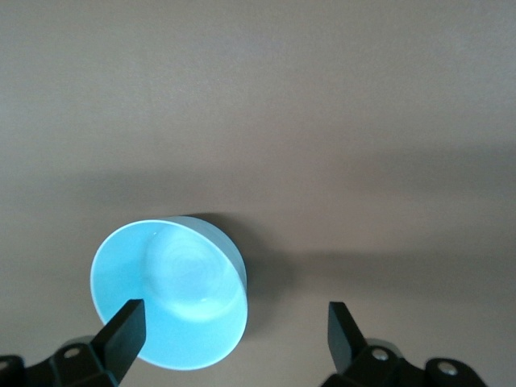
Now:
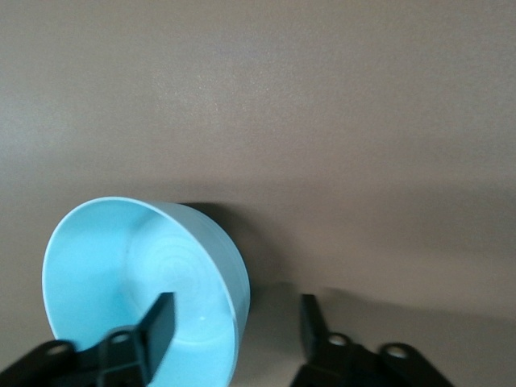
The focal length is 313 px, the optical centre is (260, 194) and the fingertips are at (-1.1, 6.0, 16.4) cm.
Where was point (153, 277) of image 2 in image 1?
[168, 272]
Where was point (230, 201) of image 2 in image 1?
[226, 211]
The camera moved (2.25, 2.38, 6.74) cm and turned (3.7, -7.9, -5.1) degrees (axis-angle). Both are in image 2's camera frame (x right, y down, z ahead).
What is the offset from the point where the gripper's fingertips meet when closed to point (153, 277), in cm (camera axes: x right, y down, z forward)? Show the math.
In image 1: (168, 272)
Lens distortion: small
Corrected for the turn = (168, 272) rotated by (-3.7, 7.9, 5.1) degrees = (205, 284)
Shift in x = 205 − 153 = 52 px
Pixels from centre = 205 − 260 = -55 px
Depth = (focal length × move right − pixels from centre × move ahead) ÷ shift = (313 × 2.25 − (-55) × 6.74) ÷ 52 = (704.25 − (-370.7)) ÷ 52 = 1074.95 ÷ 52 = 20.7 cm
Right of the camera = (x − centre x) × depth ÷ focal length = (153 − 260) × 20.7 ÷ 313 = -7.1 cm
Down from the camera = (y − centre y) × depth ÷ focal length = (277 − 194) × 20.7 ÷ 313 = 5.5 cm
From the fingertips = (right, down, depth) − fingertips = (-7.1, 5.5, 20.7) − (-1.1, 6.0, 16.4) = (-6.0, -0.5, 4.3) cm
Would closing now pinch that exact spot? no
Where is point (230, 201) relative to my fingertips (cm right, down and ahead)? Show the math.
In image 1: (226, 211)
Lens distortion: small
Corrected for the turn = (226, 211) rotated by (-3.7, 7.9, 5.1) degrees = (267, 230)
Shift in x = 267 − 230 = 37 px
Pixels from centre = 267 − 260 = 7 px
Depth = (focal length × move right − pixels from centre × move ahead) ÷ shift = (313 × 2.25 − 7 × 6.74) ÷ 37 = (704.25 − 47.18) ÷ 37 = 657.07 ÷ 37 = 17.8 cm
Right of the camera = (x − centre x) × depth ÷ focal length = (230 − 260) × 17.8 ÷ 313 = -1.7 cm
Down from the camera = (y − centre y) × depth ÷ focal length = (201 − 194) × 17.8 ÷ 313 = 0.4 cm
From the fingertips = (right, down, depth) − fingertips = (-1.7, 0.4, 17.8) − (-1.1, 6.0, 16.4) = (-0.6, -5.6, 1.4) cm
Would closing now pinch that exact spot? no
